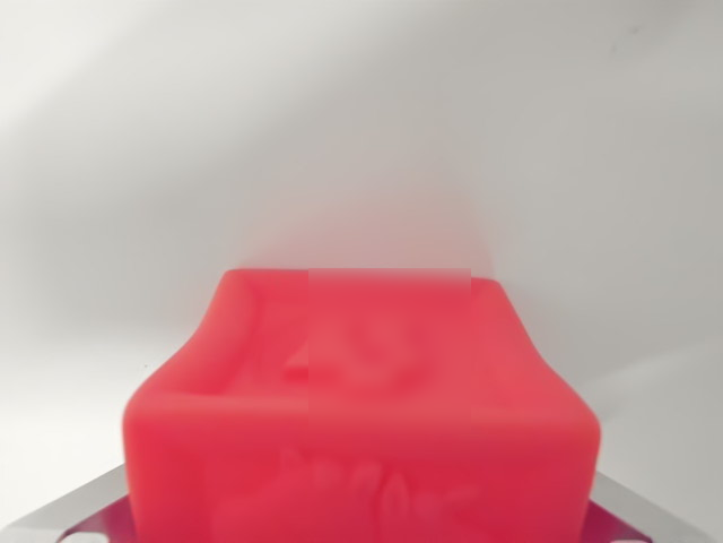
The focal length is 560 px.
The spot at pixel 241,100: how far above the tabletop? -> 0.0 cm
